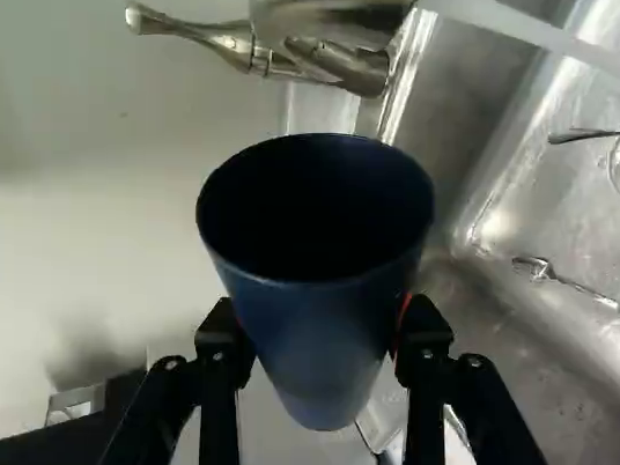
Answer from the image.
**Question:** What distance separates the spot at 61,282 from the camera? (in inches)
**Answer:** ~17.6 in

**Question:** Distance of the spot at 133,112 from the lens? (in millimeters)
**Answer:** ~360 mm

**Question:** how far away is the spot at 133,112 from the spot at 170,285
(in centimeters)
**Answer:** ~31.3 cm

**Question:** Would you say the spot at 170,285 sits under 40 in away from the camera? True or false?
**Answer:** true

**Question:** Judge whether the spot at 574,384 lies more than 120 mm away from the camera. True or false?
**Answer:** true

